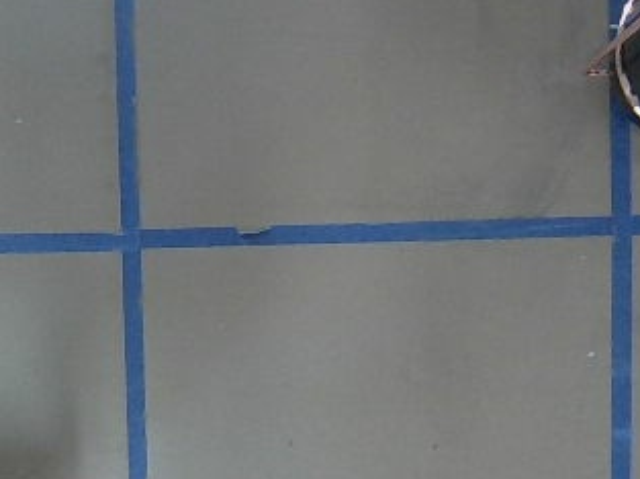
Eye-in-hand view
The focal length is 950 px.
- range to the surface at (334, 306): 47.6 cm.
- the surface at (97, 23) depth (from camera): 48.1 cm.
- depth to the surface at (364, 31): 48.0 cm.
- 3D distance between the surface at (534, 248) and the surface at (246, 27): 18.0 cm.
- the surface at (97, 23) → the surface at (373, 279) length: 18.9 cm.
